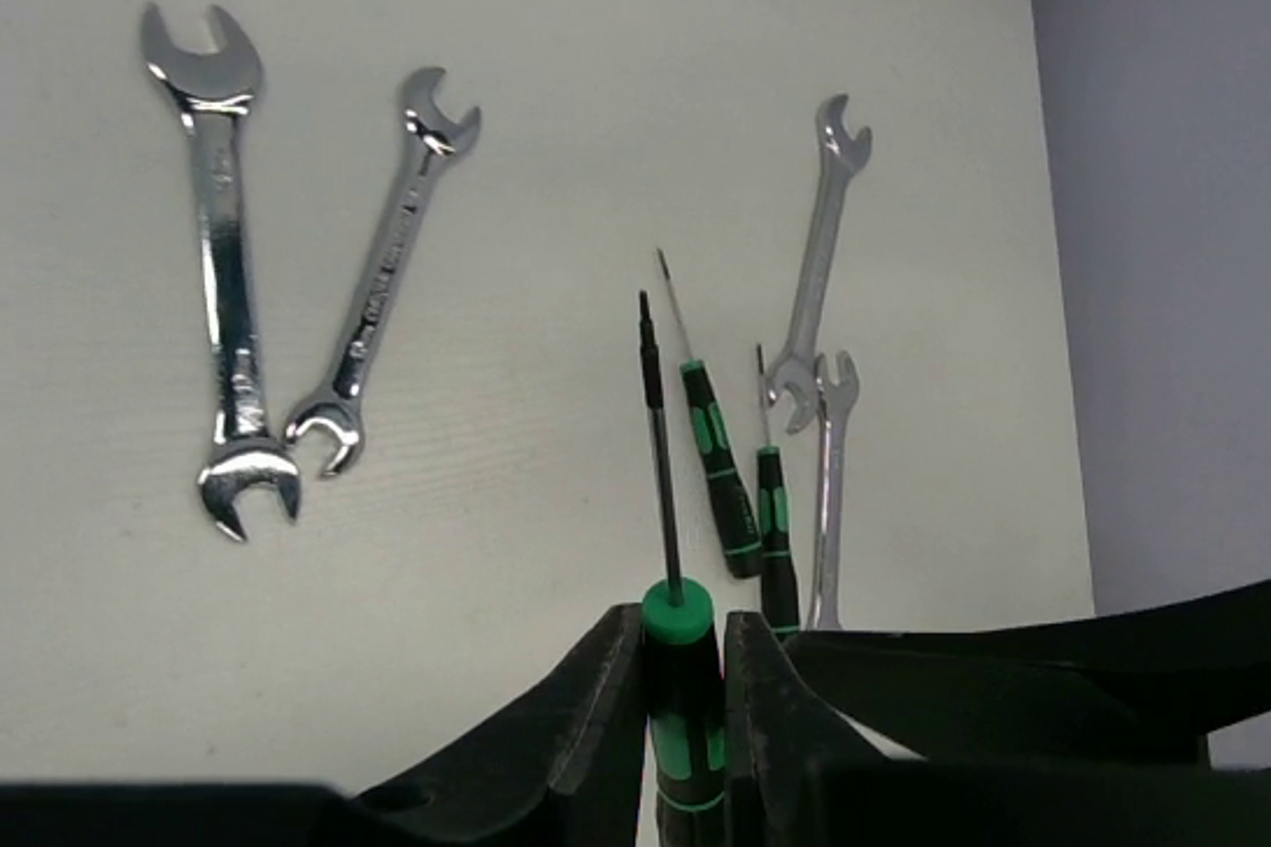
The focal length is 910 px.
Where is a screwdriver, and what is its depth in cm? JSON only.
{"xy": [727, 489], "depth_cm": 39.7}
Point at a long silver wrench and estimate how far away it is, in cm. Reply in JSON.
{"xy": [846, 152], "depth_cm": 46.7}
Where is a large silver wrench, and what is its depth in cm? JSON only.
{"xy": [436, 140], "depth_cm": 31.5}
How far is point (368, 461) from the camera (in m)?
0.298
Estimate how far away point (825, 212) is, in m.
0.456
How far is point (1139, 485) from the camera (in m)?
0.675
